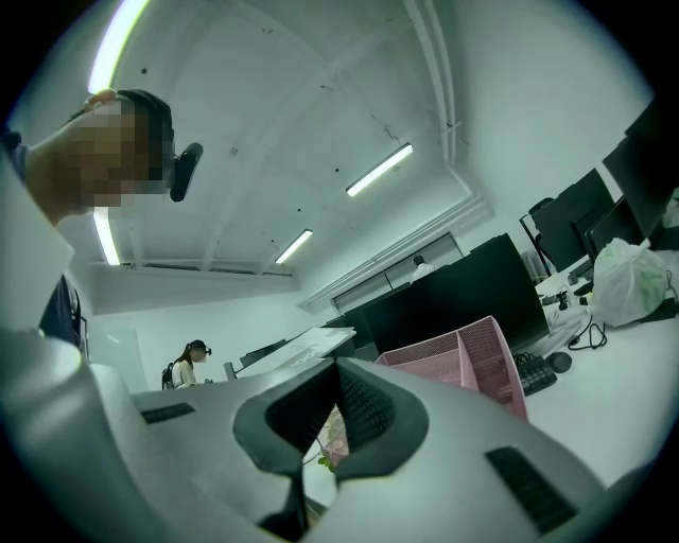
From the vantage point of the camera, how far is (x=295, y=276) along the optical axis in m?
4.59

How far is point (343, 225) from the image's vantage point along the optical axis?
3627 mm

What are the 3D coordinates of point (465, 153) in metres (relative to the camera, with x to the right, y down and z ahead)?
(2.143, -2.061, 1.948)

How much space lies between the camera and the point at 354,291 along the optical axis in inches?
158.69

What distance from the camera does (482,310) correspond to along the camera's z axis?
339 millimetres

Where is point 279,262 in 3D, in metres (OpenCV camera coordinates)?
(-1.258, -0.220, 3.199)

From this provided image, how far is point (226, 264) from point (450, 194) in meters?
4.88

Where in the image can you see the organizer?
(467, 360)

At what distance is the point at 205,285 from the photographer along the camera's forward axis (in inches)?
108.68

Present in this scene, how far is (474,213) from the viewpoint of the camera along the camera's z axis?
2.40 meters

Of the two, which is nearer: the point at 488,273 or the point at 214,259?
the point at 488,273

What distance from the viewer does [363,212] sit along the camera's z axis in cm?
338.3

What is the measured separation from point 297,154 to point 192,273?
3.09 meters

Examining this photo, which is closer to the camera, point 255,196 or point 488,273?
point 488,273

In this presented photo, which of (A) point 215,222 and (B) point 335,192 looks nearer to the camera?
(A) point 215,222

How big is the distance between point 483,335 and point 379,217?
3.25 metres

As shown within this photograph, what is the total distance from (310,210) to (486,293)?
3.13 metres

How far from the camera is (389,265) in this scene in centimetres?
344.9

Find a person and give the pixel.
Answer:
[189,360]
